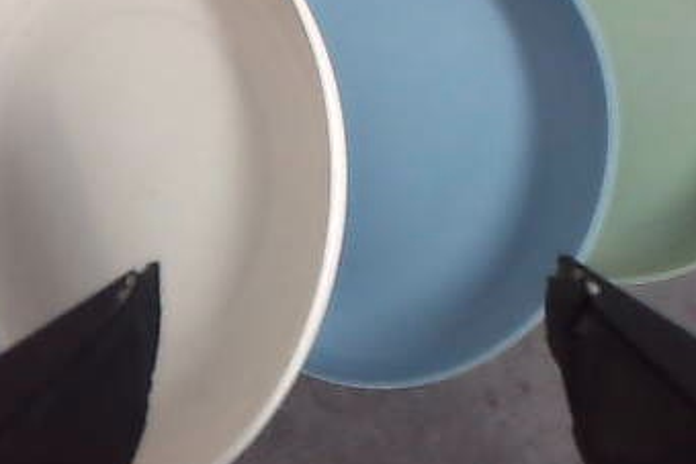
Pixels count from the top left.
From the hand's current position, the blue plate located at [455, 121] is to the right.
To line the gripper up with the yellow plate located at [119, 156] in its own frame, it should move 82 mm left and 57 mm down.
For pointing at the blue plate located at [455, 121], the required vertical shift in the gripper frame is down.
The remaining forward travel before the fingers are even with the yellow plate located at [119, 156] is 178 mm.
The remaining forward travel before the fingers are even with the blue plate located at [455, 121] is 243 mm.
